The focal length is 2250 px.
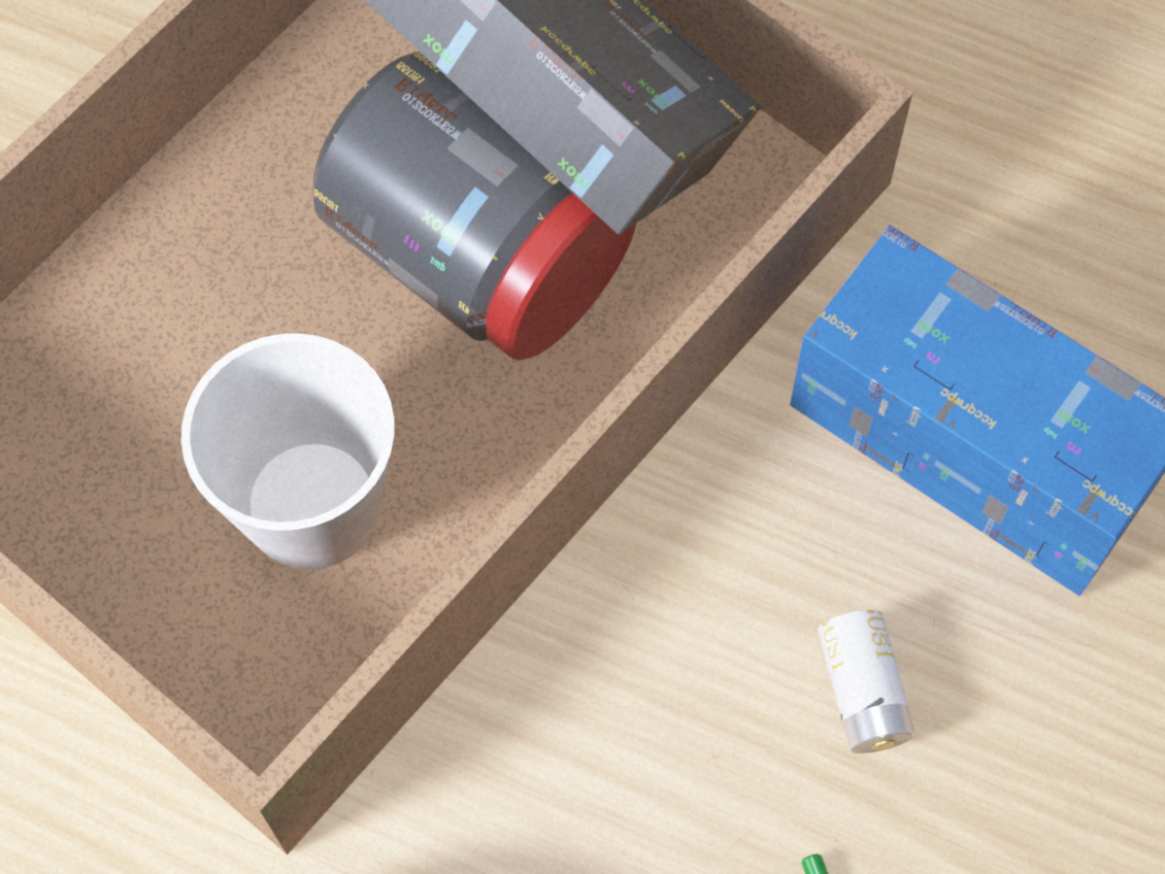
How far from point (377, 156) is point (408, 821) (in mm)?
258

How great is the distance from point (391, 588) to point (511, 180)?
16.9cm

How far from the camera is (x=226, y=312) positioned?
944 mm

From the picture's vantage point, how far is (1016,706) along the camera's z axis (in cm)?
88.0

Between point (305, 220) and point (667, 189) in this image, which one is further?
point (305, 220)

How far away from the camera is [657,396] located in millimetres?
876

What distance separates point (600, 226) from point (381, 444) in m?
0.121

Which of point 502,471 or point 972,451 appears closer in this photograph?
point 972,451

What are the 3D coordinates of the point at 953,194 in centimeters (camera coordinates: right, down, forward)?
(16.0, -10.4, 96.6)

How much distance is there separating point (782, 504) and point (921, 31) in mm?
234

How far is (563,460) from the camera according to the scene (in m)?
0.840

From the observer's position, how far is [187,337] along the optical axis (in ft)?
3.084

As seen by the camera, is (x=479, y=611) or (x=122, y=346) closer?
(x=479, y=611)

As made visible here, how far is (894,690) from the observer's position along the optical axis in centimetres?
85.9

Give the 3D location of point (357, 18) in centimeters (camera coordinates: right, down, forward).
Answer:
(-10.0, -18.6, 99.9)

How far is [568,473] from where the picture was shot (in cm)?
84.0

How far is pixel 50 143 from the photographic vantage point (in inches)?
35.43
